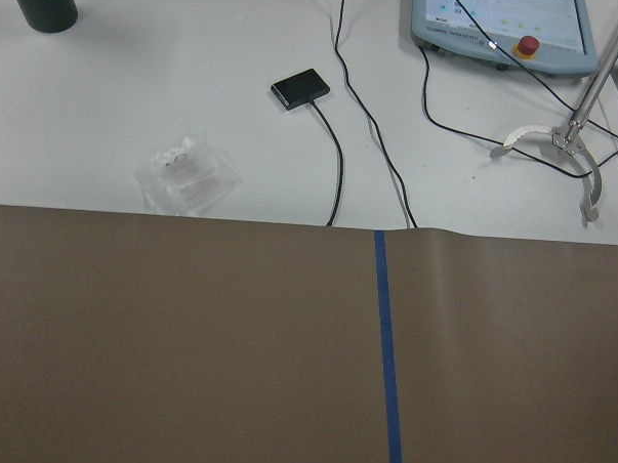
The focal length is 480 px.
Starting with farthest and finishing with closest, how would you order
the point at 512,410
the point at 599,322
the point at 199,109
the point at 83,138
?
the point at 199,109
the point at 83,138
the point at 599,322
the point at 512,410

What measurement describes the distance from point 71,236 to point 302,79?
39.2cm

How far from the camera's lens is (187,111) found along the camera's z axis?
2.082ft

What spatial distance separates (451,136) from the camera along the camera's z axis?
678 millimetres

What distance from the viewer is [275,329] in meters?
0.41

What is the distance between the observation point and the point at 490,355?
426 mm

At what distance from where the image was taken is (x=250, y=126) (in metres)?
0.64

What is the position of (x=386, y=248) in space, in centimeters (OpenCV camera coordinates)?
(7.5, 1.6, 46.2)

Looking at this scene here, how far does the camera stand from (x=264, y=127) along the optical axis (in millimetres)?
641

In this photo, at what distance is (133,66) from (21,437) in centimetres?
49.0

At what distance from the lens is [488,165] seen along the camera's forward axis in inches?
26.10

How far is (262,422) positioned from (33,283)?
0.746 feet

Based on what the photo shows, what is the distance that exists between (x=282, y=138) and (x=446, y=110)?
0.822 ft

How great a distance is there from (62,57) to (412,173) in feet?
1.65

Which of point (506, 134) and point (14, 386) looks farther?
point (506, 134)

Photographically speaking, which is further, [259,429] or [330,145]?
[330,145]

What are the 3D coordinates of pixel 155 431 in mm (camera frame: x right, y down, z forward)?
(-119, 155, 365)

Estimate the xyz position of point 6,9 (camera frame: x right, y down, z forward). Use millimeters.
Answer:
(-430, -316, 670)

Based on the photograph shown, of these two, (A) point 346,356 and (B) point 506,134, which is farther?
(B) point 506,134

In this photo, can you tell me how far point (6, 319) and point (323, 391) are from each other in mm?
267

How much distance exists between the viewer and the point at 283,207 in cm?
59.0

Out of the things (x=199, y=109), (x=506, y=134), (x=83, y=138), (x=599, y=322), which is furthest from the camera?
(x=506, y=134)

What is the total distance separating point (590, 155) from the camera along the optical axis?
0.68 meters
